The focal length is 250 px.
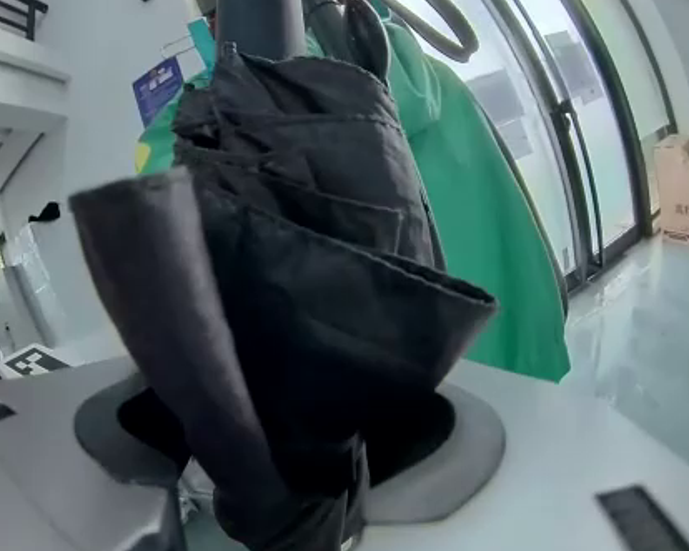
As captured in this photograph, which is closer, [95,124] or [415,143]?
[415,143]

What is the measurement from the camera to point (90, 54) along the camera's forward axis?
63.5cm

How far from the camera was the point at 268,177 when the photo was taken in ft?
0.21

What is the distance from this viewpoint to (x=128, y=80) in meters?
0.75

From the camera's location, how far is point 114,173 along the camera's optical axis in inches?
35.74

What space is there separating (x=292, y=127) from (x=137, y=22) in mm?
1787

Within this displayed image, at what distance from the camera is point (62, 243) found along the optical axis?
84.5cm

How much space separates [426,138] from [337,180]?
0.26 metres

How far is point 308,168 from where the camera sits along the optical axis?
67 millimetres

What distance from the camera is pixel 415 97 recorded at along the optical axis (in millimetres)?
207

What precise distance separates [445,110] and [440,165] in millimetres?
81

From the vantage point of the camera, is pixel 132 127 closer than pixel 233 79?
No

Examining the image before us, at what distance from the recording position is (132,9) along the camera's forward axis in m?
0.58

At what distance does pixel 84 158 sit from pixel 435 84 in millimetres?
1722

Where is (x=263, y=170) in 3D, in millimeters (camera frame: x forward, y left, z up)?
(64, 22, 29)

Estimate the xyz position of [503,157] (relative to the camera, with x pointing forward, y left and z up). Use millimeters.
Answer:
(309, -229, 151)

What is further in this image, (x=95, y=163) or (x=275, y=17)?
(x=95, y=163)

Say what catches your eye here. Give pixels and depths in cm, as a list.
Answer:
- dark fabric (305,285): 6.1 cm
